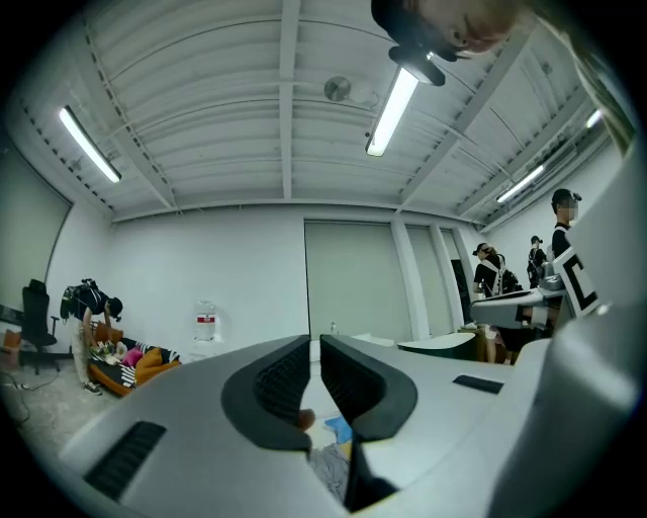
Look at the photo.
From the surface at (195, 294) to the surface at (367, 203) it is 2.62 meters.
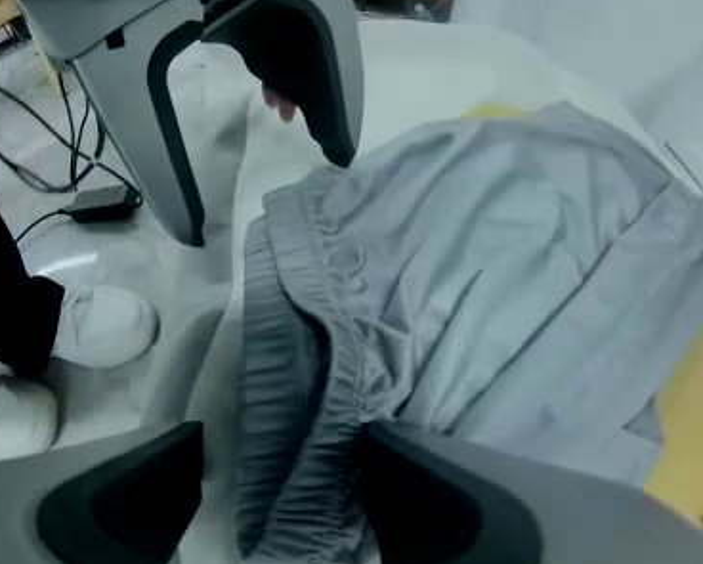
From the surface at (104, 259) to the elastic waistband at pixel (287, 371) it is 0.40 meters.
